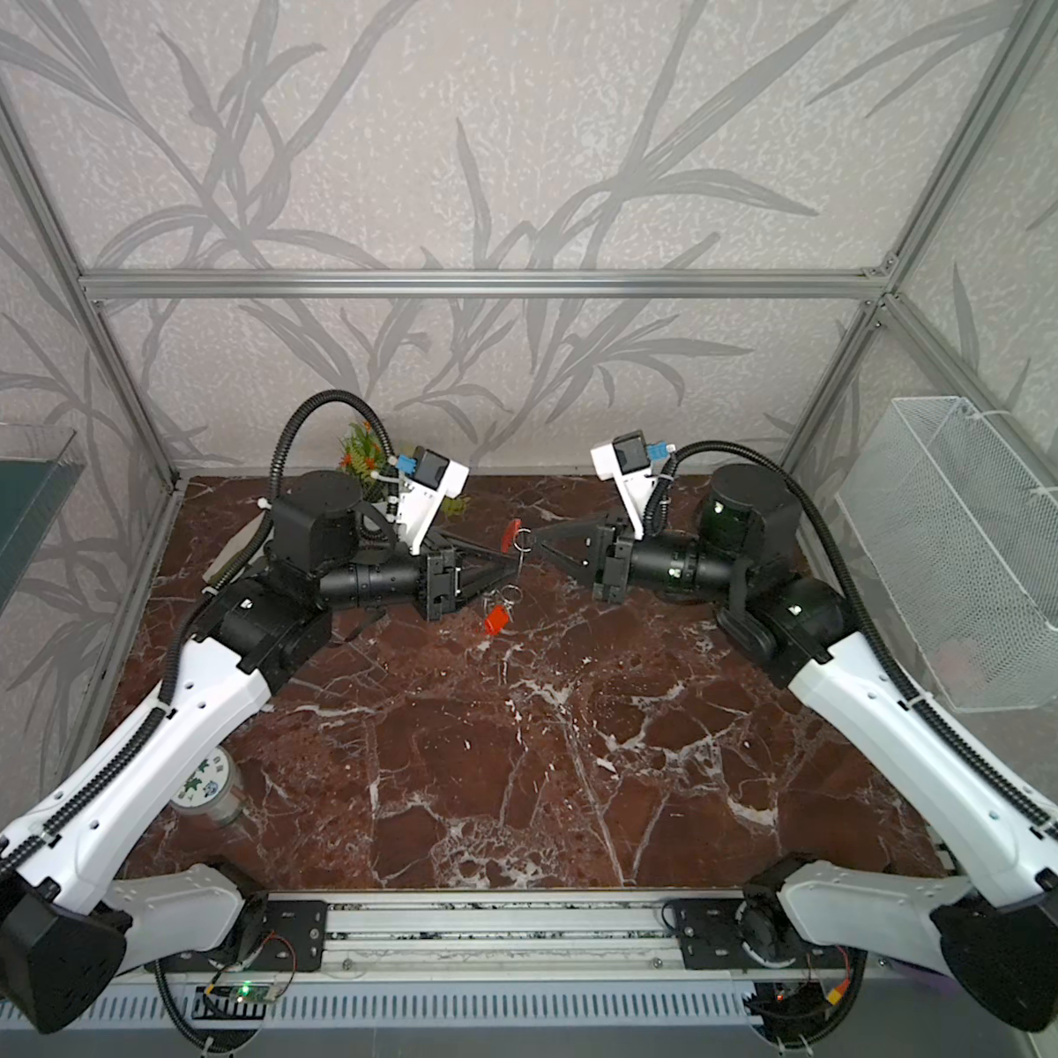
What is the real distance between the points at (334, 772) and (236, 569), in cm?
45.0
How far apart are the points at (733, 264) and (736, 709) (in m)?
0.660
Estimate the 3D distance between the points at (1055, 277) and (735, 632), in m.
0.622
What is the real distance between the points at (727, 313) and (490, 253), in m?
0.398
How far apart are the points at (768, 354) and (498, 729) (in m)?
0.770
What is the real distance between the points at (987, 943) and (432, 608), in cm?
43.7
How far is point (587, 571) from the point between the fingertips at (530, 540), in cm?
6.6
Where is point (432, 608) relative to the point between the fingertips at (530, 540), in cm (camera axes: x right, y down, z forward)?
-9.4, 5.9, -7.8
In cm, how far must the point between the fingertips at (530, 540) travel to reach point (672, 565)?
13.6
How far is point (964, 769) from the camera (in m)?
0.430
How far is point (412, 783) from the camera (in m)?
0.871
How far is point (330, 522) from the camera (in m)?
0.506
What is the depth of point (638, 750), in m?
0.900
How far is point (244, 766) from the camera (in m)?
0.881
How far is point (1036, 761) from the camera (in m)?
0.755
